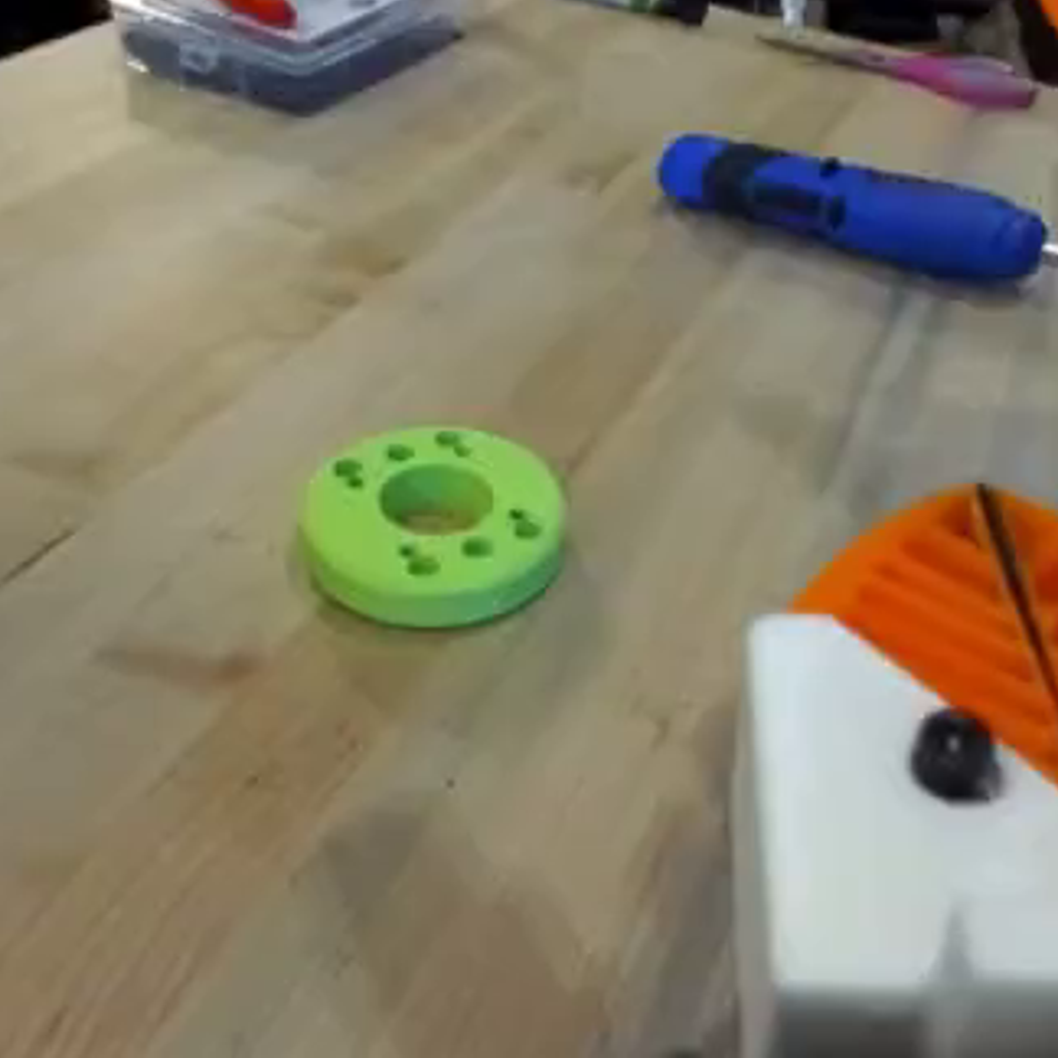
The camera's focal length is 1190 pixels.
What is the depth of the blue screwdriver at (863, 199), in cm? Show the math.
Physical size ≈ 4.6 cm
Endpoints: (852, 256), (870, 166)
Size in pixels = √((870 − 852)² + (256 − 166)²) = 92 px
Distance from the camera = focal length × physical size / size in pixels = 1190 × 4.6 / 92 = 59.5 cm
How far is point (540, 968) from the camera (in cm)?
29.6
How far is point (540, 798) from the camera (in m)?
0.336
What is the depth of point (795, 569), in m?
0.429
